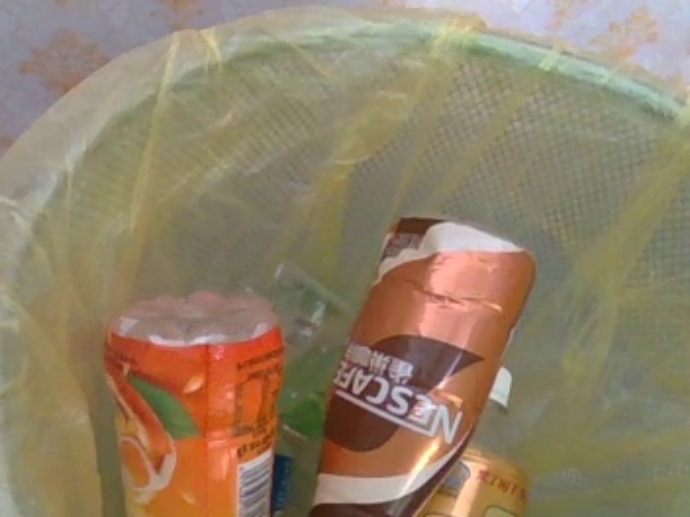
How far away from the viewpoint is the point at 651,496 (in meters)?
0.317

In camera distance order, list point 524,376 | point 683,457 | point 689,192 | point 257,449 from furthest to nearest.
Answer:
point 524,376, point 683,457, point 689,192, point 257,449

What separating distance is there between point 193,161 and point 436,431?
0.415 ft

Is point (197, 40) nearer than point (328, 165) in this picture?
Yes

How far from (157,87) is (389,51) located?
0.282 ft

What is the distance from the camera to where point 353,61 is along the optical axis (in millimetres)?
273

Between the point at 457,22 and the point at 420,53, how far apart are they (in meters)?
0.016

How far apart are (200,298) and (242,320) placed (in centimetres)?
3.0

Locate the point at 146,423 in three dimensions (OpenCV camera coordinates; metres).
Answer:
(-0.066, 0.055, 0.249)

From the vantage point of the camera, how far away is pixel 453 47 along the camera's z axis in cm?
28.1

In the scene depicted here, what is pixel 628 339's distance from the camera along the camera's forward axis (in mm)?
319

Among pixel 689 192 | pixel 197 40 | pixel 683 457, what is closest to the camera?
pixel 197 40

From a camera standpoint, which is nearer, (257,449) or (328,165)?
(257,449)

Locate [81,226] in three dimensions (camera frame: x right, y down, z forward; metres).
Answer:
(-0.075, -0.009, 0.212)

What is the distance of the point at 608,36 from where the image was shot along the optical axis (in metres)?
0.644

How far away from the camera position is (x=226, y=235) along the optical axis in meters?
0.309

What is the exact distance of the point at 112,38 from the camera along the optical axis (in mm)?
495

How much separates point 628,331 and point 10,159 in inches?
9.41

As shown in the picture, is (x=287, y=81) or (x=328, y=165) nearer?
(x=287, y=81)

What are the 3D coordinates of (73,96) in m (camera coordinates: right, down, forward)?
(-0.077, -0.046, 0.214)

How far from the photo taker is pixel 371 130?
29.7 centimetres

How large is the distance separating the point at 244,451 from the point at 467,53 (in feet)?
0.517

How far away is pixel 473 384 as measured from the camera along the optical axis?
0.914 feet
